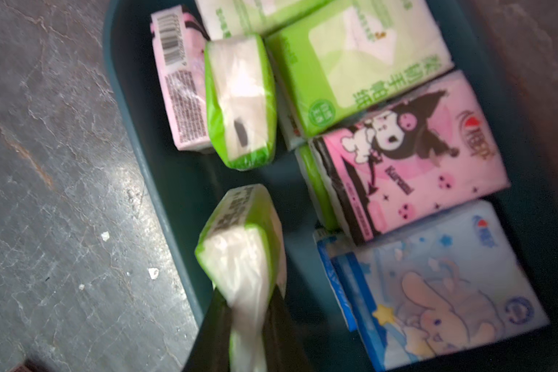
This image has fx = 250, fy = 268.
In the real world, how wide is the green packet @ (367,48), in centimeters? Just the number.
5.0
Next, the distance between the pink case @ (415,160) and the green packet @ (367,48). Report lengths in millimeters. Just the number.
54
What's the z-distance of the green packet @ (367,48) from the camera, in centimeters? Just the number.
11.6
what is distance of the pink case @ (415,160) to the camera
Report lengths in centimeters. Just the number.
11.2
